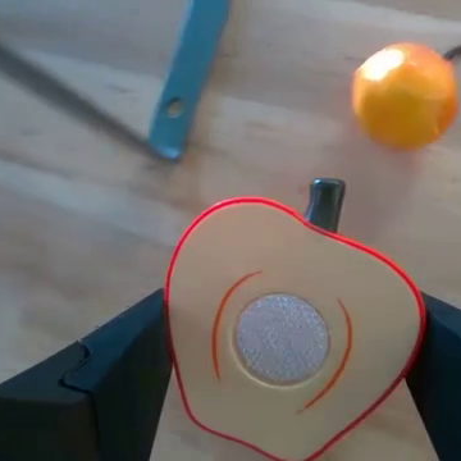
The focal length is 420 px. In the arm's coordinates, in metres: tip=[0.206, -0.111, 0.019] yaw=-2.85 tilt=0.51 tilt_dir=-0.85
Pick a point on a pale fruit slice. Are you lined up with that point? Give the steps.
Pale fruit slice: at (258, 258)
Spot straight below the gripper: (290, 300)
Offset right in the picture ≈ -0.003 m
Offset up in the picture ≈ 0.010 m
Picture right, in the arm's axes = (cos(yaw), sin(yaw)) = (cos(-2.85), sin(-2.85)) = (-0.958, -0.287)
Picture up, in the arm's axes = (-sin(yaw), cos(yaw)) = (0.287, -0.958)
Move = offset right × picture right + offset up × picture up = -0.003 × (-0.958, -0.287) + 0.010 × (0.287, -0.958) = (0.006, -0.009) m
New position = tip + move = (0.206, -0.111) + (0.006, -0.009) = (0.212, -0.120) m
Distance to move = √(0.006² + (-0.009)²) = 0.011 m
Lined up (within 0.02 m)? 0.011 < 0.02, so yes
